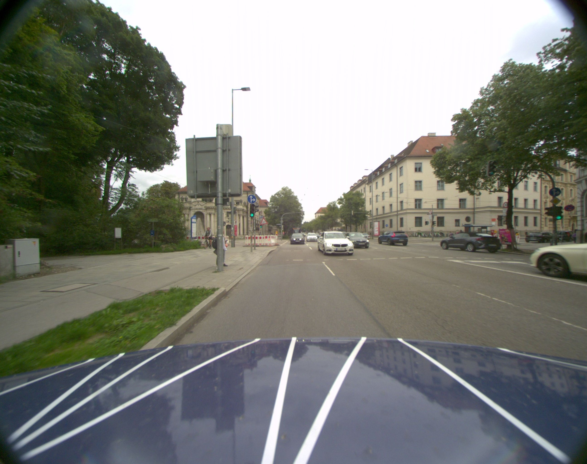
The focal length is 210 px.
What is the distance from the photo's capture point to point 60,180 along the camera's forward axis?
20.2 metres

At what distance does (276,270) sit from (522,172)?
66.6 feet

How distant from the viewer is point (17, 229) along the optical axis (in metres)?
6.19

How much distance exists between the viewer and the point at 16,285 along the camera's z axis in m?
6.25

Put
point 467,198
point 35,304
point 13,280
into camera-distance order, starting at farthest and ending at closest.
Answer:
point 467,198
point 13,280
point 35,304

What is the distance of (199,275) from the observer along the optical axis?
756 centimetres

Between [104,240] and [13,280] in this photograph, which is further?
[104,240]

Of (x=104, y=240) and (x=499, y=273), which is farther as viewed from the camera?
(x=104, y=240)

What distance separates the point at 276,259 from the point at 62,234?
50.0 ft

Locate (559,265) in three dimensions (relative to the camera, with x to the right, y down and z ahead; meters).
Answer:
(7.36, 0.88, 5.72)

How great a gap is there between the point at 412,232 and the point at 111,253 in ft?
167

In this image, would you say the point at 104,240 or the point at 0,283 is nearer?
the point at 0,283

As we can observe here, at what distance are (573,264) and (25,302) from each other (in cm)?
1349

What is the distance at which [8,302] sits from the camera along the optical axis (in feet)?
15.3

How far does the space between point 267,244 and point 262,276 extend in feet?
42.7

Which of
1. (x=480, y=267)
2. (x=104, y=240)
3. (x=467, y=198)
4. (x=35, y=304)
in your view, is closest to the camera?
(x=35, y=304)

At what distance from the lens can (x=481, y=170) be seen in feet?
47.2

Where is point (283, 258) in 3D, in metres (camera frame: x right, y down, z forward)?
(-0.66, 1.43, 12.30)

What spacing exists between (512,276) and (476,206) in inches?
2076

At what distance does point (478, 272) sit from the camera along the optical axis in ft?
23.4

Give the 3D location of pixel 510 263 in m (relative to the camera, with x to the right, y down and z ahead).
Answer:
(10.10, 1.36, 9.65)

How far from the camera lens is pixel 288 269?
8601mm

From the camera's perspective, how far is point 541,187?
50283mm
